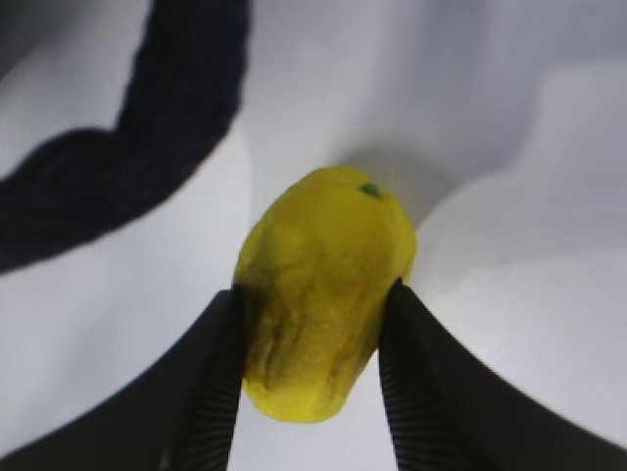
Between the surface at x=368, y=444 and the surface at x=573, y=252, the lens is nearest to the surface at x=573, y=252.
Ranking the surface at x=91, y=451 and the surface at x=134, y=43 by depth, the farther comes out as the surface at x=134, y=43.
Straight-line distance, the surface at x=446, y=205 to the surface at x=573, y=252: 3.6cm.
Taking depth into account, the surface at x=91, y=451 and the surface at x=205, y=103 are 10.6cm apart.
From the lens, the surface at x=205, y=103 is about 14.4cm away.
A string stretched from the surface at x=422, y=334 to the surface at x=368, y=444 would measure 10.2cm.
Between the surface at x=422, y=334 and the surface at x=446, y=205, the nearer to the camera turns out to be the surface at x=422, y=334.
